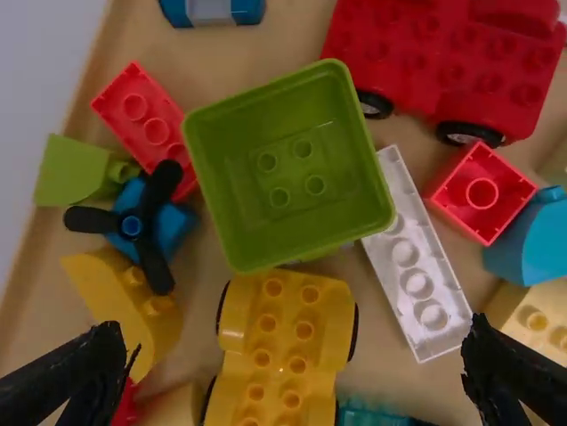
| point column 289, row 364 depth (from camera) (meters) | 0.153 |
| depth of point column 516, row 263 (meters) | 0.138 |
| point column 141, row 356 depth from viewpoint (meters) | 0.156 |
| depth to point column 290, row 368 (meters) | 0.153 |
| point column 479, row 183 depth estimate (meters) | 0.146 |
